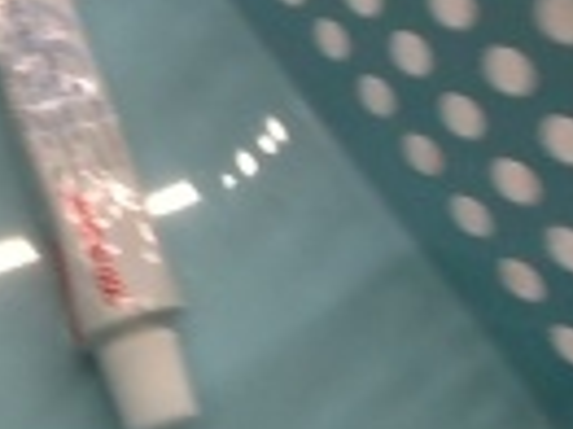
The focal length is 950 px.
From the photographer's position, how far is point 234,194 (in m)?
0.203

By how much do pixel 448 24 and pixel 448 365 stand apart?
7.0 cm

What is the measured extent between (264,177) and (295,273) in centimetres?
2.2

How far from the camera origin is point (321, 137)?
8.40 inches

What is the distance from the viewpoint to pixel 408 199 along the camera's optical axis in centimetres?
20.4

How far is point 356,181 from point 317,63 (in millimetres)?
27

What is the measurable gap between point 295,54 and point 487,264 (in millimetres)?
59

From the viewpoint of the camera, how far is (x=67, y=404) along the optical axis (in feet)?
0.583

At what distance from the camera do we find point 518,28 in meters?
0.162

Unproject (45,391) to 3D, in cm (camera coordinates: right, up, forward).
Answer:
(-4.6, -3.4, 17.7)

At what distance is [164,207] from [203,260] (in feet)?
0.045

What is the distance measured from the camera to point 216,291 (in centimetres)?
19.3

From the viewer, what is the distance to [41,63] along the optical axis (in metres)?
0.181

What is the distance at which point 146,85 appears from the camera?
20.6 cm

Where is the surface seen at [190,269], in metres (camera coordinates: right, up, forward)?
(-0.020, -0.011, 0.193)

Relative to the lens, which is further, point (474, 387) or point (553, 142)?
point (474, 387)

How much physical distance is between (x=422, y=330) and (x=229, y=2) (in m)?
0.084

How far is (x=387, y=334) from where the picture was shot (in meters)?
0.200

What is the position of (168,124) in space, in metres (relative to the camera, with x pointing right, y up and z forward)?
(-0.026, 0.019, 0.204)
